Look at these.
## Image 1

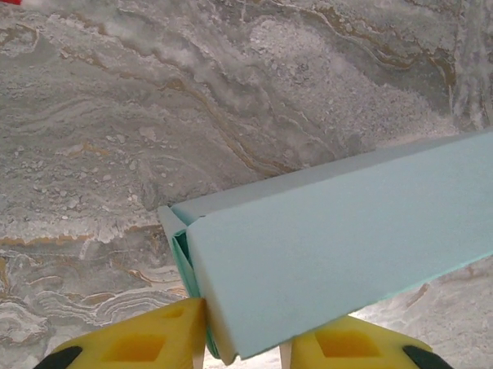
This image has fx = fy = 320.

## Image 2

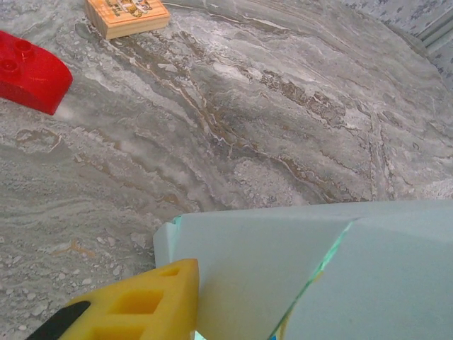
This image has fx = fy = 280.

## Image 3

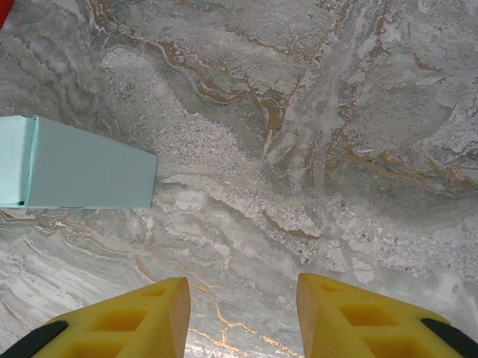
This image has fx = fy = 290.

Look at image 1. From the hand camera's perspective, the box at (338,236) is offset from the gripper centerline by 2.0 cm up.
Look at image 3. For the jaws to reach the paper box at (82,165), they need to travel 8.6 cm to the left, 1.1 cm up and 7.6 cm forward.
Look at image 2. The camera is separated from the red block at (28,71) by 15.9 cm.
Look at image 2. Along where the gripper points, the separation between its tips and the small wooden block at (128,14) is 17.8 cm.
